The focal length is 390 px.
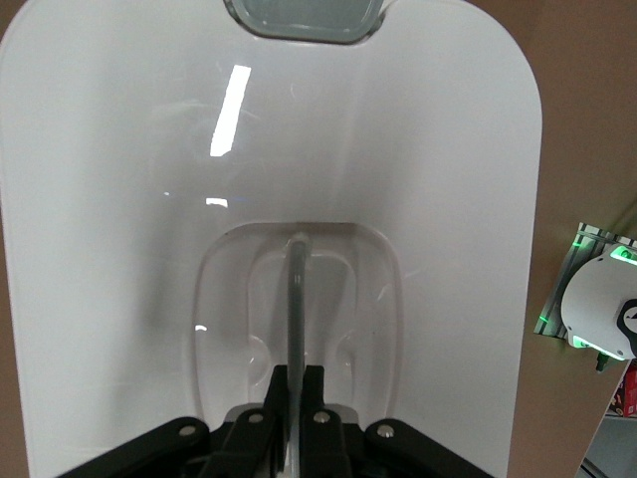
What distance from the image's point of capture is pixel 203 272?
0.614 ft

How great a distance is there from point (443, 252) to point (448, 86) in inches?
3.12

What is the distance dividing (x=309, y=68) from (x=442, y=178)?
0.265 feet

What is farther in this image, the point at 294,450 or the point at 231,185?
the point at 231,185

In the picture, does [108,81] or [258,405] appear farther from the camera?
[108,81]

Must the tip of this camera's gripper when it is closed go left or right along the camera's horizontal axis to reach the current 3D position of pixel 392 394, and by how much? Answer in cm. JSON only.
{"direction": "right", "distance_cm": 4.8}

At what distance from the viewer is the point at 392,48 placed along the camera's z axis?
168 mm

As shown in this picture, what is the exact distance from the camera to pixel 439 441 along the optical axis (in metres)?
0.209

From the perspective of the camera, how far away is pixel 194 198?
17.9 cm

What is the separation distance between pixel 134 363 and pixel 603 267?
671mm

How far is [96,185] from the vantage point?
16.5 centimetres

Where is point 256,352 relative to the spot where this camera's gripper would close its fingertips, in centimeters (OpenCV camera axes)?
(-2.2, -0.9, 2.6)

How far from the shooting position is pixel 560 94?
1.727 feet

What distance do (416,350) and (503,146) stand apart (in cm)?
10.9

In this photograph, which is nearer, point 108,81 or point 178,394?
point 108,81

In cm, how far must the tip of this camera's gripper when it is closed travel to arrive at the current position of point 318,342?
3.4

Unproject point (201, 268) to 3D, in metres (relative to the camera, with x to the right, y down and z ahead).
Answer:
(-0.058, 0.012, 0.187)

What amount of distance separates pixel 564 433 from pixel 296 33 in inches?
34.02

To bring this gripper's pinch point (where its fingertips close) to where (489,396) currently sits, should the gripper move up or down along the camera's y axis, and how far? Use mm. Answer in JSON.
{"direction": "down", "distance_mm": 21}

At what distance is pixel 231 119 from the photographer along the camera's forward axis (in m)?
0.170

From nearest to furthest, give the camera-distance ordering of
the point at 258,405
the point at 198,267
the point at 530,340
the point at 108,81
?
the point at 258,405, the point at 108,81, the point at 198,267, the point at 530,340

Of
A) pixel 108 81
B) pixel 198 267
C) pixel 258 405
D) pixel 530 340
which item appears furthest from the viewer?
pixel 530 340

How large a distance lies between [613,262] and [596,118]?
223mm

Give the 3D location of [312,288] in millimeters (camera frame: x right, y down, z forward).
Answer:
(-5, 22, 190)

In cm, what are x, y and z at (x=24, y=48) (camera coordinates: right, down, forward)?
(-10.9, -7.2, 14.1)

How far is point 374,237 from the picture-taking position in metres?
0.194

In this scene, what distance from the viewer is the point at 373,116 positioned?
0.581 ft
